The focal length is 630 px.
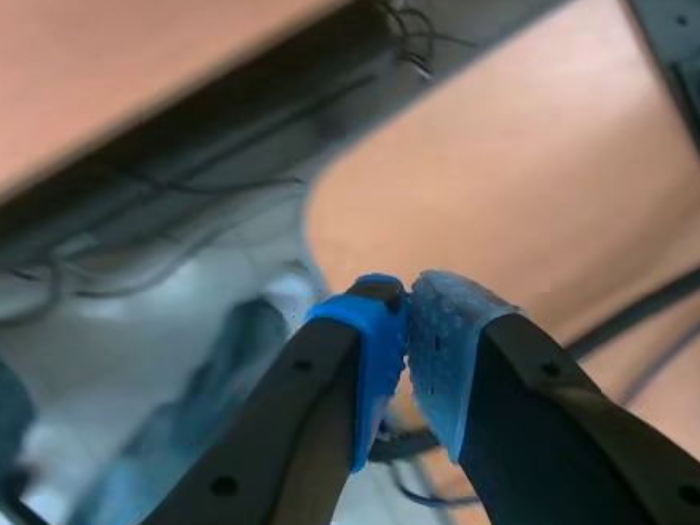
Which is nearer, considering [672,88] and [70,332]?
[672,88]

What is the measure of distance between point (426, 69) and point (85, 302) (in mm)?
726

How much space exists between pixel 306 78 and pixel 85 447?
93.1 centimetres

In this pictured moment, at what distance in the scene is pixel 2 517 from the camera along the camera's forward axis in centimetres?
111.9

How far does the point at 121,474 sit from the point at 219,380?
210 millimetres

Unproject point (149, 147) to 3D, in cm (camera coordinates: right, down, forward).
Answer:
(-17.5, -10.0, 54.7)

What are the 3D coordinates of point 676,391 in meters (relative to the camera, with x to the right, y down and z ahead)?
(0.208, 0.082, 0.394)

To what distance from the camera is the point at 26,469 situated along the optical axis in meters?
1.187

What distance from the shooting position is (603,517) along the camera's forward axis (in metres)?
0.072

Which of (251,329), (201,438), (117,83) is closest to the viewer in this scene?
(117,83)

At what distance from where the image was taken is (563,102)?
37.7 centimetres

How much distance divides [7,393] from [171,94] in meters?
0.856

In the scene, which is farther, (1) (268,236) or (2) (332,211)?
(1) (268,236)

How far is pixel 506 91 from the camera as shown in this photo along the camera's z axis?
14.85 inches

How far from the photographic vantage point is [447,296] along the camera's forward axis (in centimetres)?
11.5

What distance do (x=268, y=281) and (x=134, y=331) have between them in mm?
265

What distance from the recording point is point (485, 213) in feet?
1.262

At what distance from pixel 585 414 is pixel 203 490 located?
0.047m

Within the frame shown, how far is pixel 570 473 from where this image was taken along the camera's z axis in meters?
0.078

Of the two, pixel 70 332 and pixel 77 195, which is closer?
pixel 77 195

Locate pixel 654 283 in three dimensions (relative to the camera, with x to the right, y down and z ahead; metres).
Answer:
(0.188, 0.013, 0.386)

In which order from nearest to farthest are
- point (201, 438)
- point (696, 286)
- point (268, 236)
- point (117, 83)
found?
1. point (696, 286)
2. point (117, 83)
3. point (201, 438)
4. point (268, 236)

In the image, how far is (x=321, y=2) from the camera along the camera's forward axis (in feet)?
1.278
